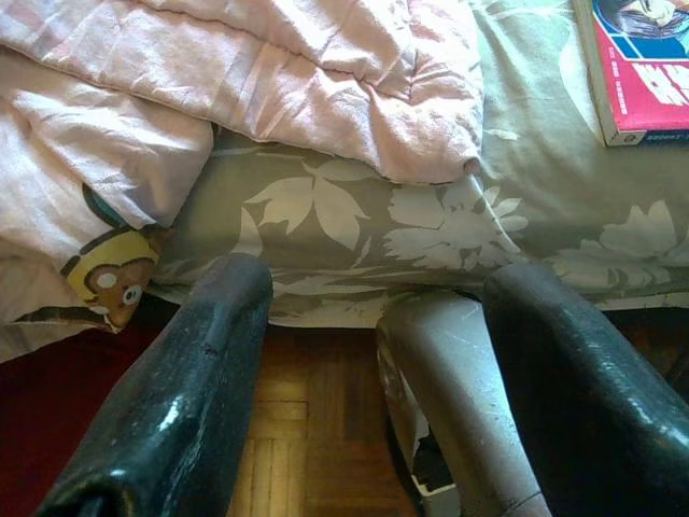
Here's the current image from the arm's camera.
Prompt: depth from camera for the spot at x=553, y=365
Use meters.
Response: It's roughly 0.070 m from the lens.

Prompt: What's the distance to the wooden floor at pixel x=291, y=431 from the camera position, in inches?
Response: Roughly 24.5 in from the viewpoint.

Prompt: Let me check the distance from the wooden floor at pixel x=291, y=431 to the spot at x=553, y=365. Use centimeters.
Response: Roughly 60.6 cm.

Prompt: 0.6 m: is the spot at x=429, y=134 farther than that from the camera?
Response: no

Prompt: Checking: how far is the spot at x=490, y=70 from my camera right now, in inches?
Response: Roughly 11.1 in.

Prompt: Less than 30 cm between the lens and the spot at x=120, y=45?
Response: yes

